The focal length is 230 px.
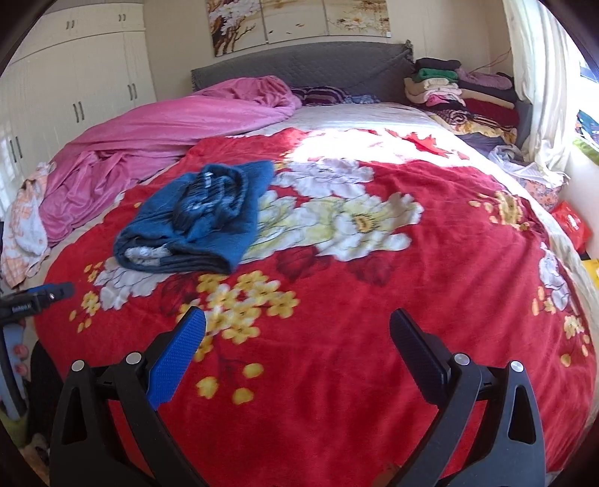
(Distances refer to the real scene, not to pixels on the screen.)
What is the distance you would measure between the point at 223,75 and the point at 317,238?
2.355m

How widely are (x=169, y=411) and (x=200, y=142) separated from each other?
765mm

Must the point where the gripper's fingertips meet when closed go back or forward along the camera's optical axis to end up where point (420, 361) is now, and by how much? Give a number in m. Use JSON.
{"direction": "back", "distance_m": 0.059}

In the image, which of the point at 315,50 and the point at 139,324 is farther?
the point at 315,50

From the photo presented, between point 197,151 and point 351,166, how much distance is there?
0.518 meters

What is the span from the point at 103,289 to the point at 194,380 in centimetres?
19.3

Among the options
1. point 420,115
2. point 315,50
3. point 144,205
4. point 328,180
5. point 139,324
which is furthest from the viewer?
point 315,50

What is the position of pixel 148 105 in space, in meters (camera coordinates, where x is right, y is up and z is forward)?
(-0.529, 0.494, 0.567)

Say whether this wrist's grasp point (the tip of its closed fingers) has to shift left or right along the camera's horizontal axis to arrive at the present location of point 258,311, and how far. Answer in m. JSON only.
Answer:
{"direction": "left", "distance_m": 0.034}

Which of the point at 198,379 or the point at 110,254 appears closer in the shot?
the point at 198,379

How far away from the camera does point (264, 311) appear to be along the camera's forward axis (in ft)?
0.589

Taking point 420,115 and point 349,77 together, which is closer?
point 420,115

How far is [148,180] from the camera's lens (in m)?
0.625

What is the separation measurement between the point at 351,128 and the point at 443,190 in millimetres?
453

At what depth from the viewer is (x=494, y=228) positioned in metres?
0.206

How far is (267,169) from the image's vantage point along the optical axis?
1.106 ft

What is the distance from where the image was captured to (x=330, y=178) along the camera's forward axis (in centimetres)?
35.8

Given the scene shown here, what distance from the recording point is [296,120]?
38.67 inches

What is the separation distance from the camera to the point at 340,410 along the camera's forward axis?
11.7 cm

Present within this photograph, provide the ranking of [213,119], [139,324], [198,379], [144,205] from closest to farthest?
[198,379] → [139,324] → [144,205] → [213,119]

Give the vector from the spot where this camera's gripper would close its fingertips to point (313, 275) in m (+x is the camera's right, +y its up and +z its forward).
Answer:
(0.012, 0.010, 0.071)

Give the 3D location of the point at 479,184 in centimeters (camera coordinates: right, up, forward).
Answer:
(30.6, 10.3, 28.8)

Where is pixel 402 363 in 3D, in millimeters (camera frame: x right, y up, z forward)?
(72, -81, 130)

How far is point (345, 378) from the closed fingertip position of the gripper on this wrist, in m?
0.060

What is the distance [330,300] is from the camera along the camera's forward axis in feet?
0.592

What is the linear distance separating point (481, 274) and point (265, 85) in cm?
135.4

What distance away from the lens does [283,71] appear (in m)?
1.640
